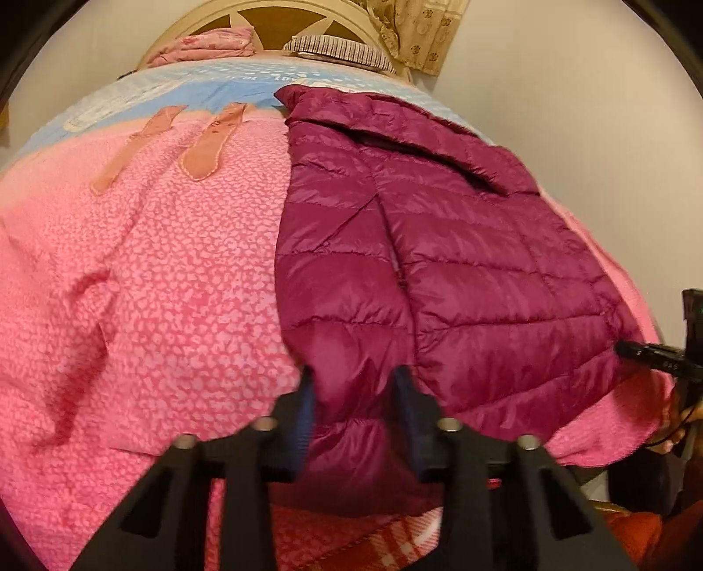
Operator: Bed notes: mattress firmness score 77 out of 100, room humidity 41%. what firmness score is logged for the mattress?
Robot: The mattress firmness score is logged as 77 out of 100.
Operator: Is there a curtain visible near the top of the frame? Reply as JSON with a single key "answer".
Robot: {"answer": "yes"}
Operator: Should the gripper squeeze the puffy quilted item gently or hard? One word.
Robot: Gently
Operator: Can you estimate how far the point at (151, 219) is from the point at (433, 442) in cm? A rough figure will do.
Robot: 20
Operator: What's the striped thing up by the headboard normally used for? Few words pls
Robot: resting your head on
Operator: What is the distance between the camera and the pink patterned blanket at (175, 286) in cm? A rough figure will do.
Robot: 12
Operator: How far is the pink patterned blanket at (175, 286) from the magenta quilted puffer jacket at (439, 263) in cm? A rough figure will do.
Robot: 16
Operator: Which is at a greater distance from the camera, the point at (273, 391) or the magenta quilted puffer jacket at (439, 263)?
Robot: magenta quilted puffer jacket at (439, 263)
